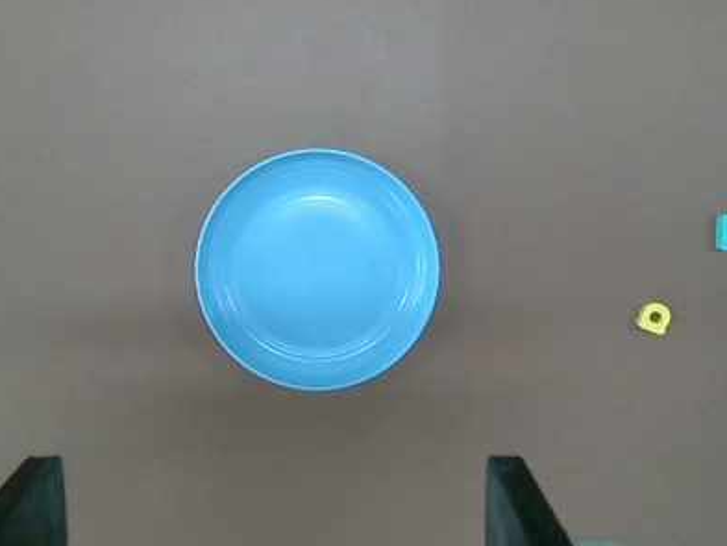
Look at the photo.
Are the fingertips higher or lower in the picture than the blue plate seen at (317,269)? Lower.
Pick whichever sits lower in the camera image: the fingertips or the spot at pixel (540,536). The spot at pixel (540,536).
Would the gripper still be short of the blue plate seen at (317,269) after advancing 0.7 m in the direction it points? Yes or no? No.
